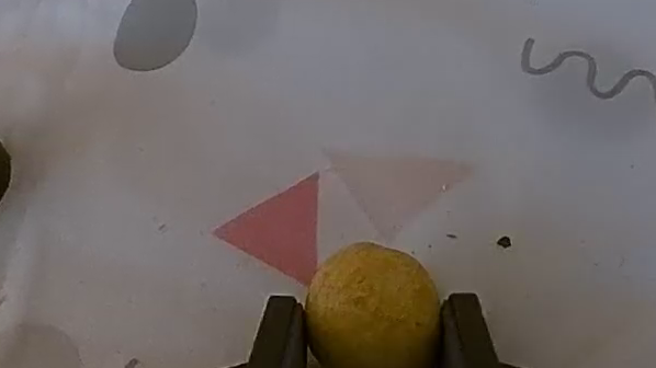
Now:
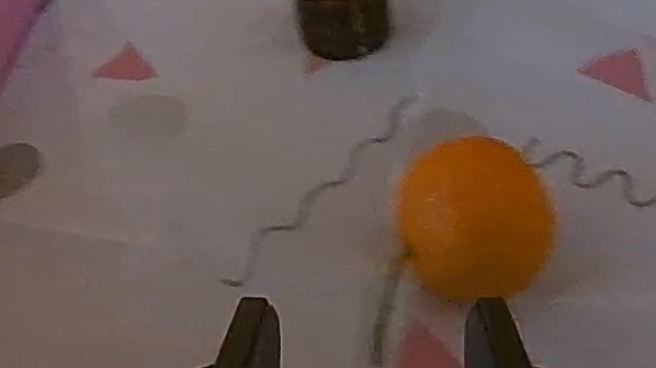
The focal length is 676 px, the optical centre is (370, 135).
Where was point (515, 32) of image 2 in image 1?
[145, 169]
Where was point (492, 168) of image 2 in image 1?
out of view
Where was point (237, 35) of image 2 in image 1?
out of view
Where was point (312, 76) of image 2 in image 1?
out of view
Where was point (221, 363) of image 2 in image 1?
on the gripper
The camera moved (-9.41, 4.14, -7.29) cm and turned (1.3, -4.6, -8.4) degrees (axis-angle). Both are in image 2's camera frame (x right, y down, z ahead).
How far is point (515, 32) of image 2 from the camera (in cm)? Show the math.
Match in image 1: (145, 169)
Lens distortion: too large to triangulate
Depth by eye ≈ 23.5 cm
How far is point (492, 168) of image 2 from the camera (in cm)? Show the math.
Match in image 1: out of view, so can't triangulate
Depth by eye ≈ 15.1 cm
